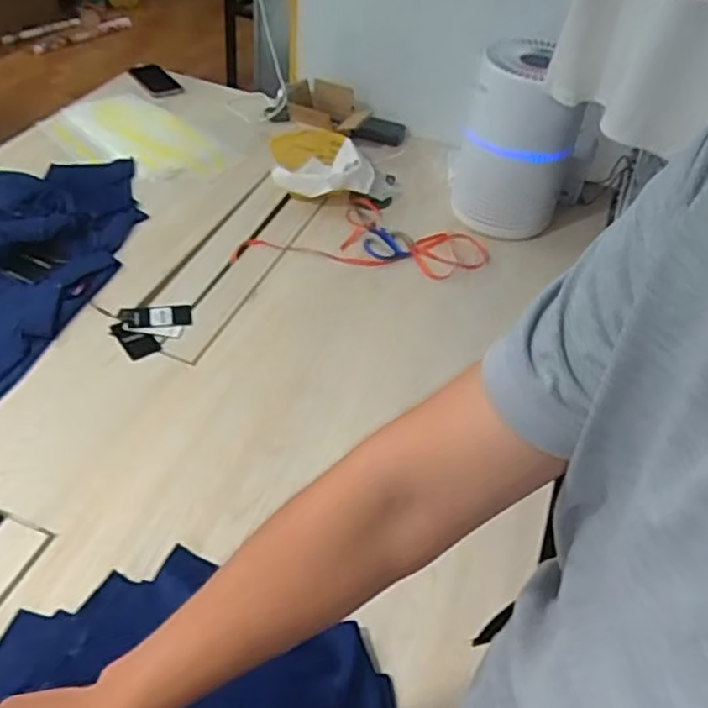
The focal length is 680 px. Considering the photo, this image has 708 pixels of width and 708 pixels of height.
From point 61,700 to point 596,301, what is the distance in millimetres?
429

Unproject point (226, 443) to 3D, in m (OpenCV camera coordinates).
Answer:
(-0.169, 0.119, 0.898)

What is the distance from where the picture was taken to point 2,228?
1.123 meters

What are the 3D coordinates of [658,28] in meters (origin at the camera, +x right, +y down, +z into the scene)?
(0.402, -0.430, 0.885)

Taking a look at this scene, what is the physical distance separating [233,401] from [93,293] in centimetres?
32.0

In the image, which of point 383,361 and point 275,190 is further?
point 275,190

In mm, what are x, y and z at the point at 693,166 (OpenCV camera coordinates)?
(146, -81, 291)

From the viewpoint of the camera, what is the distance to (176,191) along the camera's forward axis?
51.37 inches

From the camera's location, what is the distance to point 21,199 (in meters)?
1.203

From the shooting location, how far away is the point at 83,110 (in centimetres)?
145.0

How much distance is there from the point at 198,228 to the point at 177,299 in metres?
0.203

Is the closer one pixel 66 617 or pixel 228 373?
pixel 66 617

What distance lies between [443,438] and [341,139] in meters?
1.096

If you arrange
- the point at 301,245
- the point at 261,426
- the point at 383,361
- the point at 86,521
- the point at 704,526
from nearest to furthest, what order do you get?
the point at 704,526, the point at 86,521, the point at 261,426, the point at 383,361, the point at 301,245

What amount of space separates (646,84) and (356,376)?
1.875ft

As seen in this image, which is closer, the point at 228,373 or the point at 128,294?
the point at 228,373

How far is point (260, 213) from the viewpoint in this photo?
125.9 cm

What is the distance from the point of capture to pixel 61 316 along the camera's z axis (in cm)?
102.5

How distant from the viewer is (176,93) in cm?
158.7

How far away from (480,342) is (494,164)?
435 mm

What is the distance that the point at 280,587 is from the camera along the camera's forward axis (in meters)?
0.423

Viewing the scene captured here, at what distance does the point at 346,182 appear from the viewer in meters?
1.263

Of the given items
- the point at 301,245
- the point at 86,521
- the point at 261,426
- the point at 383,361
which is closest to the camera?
the point at 86,521
